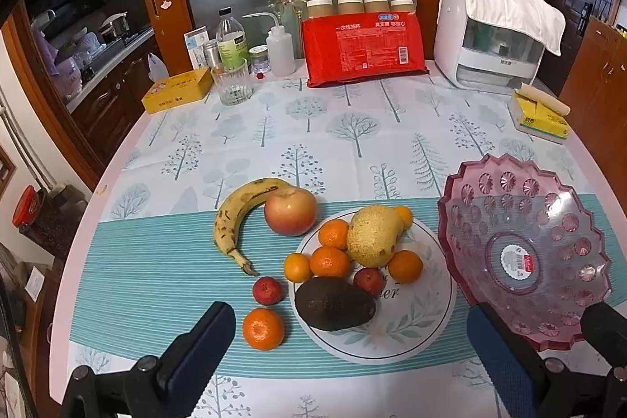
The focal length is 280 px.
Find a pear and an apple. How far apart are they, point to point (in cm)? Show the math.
Pear: pixel (375, 236), depth ~ 28.6 cm
Apple: pixel (290, 211), depth ~ 31.7 cm
Offset in the image plane ~ 9.9 cm
Depth offset = 31.7 - 28.6 = 3.1 cm
Distance = sqrt(offset in the image plane**2 + depth offset**2) = sqrt(9.9**2 + 3.1**2) = 10.4 cm
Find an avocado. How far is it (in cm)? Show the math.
Location: (334, 304)
Edge pixels: (294, 304), (376, 304)
Size in the image = 376 - 294 = 82 px
Actual size ~ 8.4 cm
Depth = focal length * actual size / size in the image = 280 * 8.4 / 82 = 28.7 cm
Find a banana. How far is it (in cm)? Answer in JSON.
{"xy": [239, 218], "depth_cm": 35.4}
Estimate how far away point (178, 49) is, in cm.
57.2
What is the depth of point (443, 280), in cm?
32.5
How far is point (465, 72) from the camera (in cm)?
53.6
